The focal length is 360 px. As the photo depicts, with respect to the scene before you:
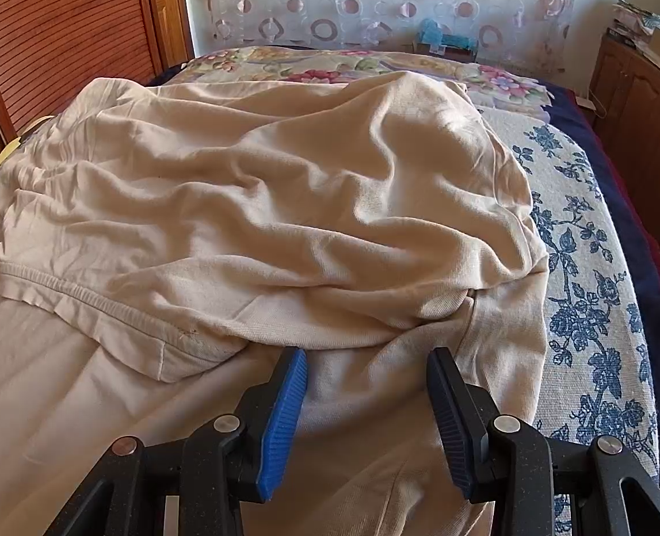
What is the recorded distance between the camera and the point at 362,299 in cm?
14.3

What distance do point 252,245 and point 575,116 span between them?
1.17 meters

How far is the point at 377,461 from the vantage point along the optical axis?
0.11 m

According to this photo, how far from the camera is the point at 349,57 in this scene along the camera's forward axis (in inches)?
43.42

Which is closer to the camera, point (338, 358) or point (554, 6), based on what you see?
point (338, 358)

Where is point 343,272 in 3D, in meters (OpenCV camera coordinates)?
(0.006, 0.002, 0.149)

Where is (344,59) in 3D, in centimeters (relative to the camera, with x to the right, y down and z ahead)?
(3.5, -73.1, 109.8)

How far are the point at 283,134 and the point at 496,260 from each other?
13.2 cm

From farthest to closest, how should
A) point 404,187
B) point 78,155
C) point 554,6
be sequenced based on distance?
point 554,6 → point 78,155 → point 404,187

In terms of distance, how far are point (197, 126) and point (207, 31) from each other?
2210 mm

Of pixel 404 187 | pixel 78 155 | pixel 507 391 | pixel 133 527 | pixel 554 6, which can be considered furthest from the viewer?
pixel 554 6

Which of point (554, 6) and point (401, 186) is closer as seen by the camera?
point (401, 186)

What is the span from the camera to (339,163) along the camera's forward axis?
173 mm

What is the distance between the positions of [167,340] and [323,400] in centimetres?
7.2

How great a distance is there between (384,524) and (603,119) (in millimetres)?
2038

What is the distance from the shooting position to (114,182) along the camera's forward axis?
214 millimetres

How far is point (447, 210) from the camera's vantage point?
152 millimetres

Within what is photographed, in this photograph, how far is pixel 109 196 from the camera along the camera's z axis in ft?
0.69

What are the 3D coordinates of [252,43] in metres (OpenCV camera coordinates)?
(-0.503, -1.357, 1.822)

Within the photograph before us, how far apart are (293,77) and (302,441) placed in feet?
3.72

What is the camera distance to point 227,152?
0.625 ft

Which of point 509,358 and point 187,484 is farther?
point 509,358

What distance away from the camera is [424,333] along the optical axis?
135 mm
